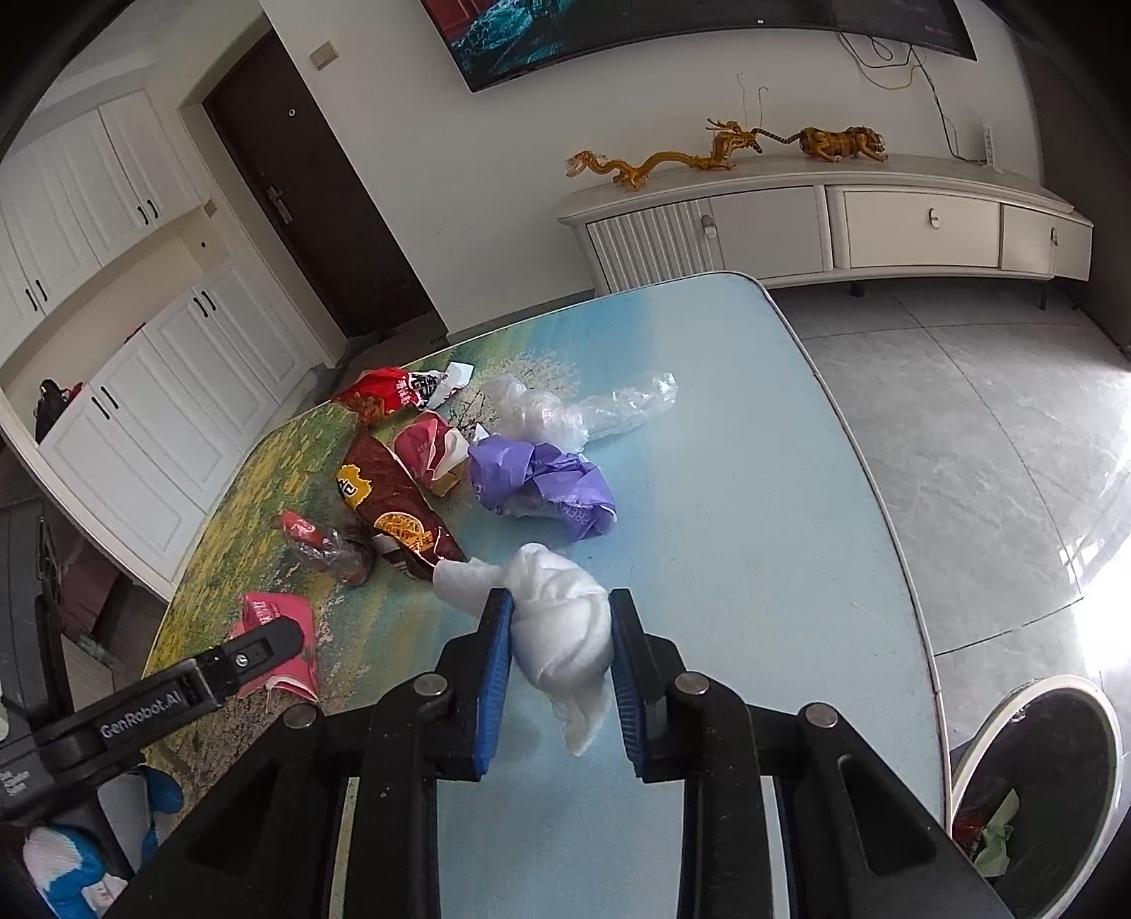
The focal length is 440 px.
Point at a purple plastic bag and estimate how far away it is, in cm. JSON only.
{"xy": [520, 480], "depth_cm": 17.5}
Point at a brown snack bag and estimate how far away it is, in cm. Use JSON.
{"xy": [374, 483], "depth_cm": 20.2}
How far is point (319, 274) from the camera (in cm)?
190.8
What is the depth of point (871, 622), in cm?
11.0
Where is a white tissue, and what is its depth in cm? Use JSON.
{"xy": [559, 623], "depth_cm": 10.6}
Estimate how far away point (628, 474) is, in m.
0.192
